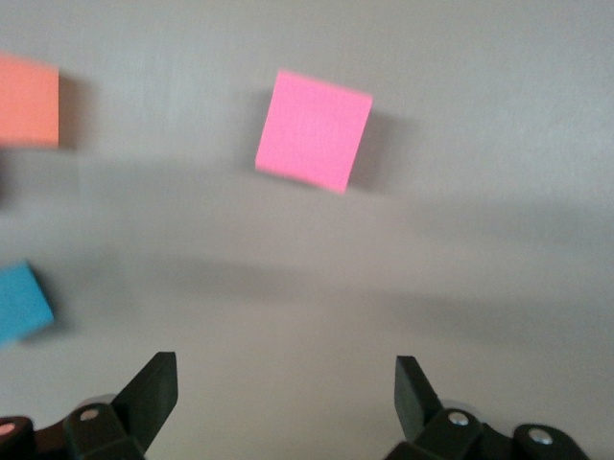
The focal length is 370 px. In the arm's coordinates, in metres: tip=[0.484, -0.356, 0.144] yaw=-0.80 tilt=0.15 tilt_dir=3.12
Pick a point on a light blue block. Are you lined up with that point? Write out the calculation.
Light blue block: at (26, 313)
Where the gripper would land: (317, 273)
Error right in the image ≈ -0.260 m
Error up in the image ≈ -0.036 m
Image right, in the arm's axes = (cos(yaw), sin(yaw)) = (cos(-0.80), sin(-0.80)) = (0.697, -0.717)
Image up, in the arm's axes = (-sin(yaw), cos(yaw)) = (0.717, 0.697)
Move = error right × image right + error up × image up = -0.260 × (0.697, -0.717) + (-0.036) × (0.717, 0.697) = (-0.207, 0.161) m
New position = tip + move = (0.484, -0.356) + (-0.207, 0.161) = (0.277, -0.195) m
Length of the move = √((-0.207)² + 0.161²) = 0.262 m
Lined up (within 0.02 m)? 0.262 ≥ 0.02, so no
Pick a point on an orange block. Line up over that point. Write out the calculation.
Orange block: at (29, 81)
Where the gripper would land: (317, 273)
Error right in the image ≈ -0.212 m
Error up in the image ≈ 0.155 m
Image right, in the arm's axes = (cos(yaw), sin(yaw)) = (cos(-0.80), sin(-0.80)) = (0.697, -0.717)
Image up, in the arm's axes = (-sin(yaw), cos(yaw)) = (0.717, 0.697)
Move = error right × image right + error up × image up = -0.212 × (0.697, -0.717) + 0.155 × (0.717, 0.697) = (-0.037, 0.260) m
New position = tip + move = (0.484, -0.356) + (-0.037, 0.260) = (0.447, -0.096) m
Length of the move = √((-0.037)² + 0.260²) = 0.263 m
Already lined up (within 0.02 m)? 0.263 ≥ 0.02, so no
